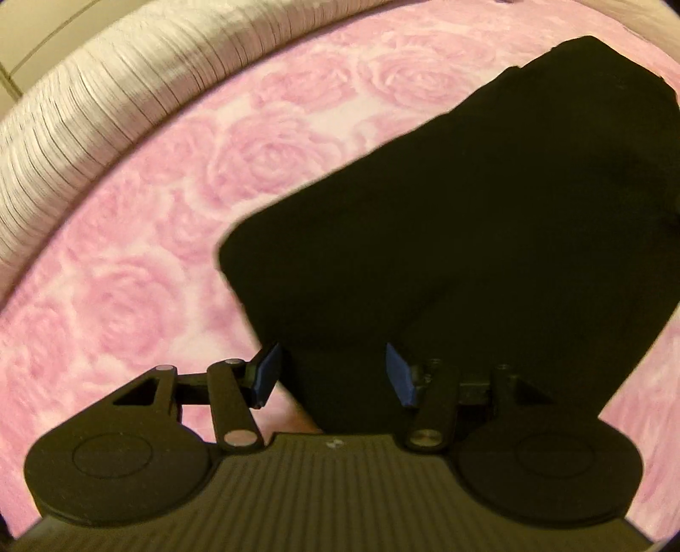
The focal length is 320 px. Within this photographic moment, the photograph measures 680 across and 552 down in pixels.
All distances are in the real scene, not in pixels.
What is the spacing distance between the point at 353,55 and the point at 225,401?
38.8 cm

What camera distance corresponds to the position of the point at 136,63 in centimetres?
24.1

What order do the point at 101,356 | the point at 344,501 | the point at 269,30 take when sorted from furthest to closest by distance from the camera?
the point at 269,30 > the point at 101,356 > the point at 344,501

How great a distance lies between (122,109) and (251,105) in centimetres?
16.2

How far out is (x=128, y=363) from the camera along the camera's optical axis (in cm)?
20.8

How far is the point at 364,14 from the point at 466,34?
0.518 feet

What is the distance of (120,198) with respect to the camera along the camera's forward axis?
27.6 centimetres

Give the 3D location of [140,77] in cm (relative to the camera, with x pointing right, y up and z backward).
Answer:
(-22.7, 23.5, -25.4)

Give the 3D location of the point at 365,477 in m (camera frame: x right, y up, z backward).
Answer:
(0.005, -0.038, -0.053)

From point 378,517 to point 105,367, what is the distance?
0.263 meters

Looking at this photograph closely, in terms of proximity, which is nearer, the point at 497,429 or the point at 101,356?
the point at 497,429

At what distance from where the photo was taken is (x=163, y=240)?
247 millimetres

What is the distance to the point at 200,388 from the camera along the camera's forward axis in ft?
0.305

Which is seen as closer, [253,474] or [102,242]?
[253,474]

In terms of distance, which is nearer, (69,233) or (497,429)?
(497,429)

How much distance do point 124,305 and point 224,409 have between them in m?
0.216

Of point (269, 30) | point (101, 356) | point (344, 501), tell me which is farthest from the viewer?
point (269, 30)

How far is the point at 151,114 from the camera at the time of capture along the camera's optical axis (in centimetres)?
28.9

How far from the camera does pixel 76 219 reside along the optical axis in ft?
0.938

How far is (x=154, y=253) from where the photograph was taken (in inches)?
9.58

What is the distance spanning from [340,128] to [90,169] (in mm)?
314

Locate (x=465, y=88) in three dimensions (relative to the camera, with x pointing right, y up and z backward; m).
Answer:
(0.141, 0.213, -0.284)

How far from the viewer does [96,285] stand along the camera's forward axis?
23.9 cm
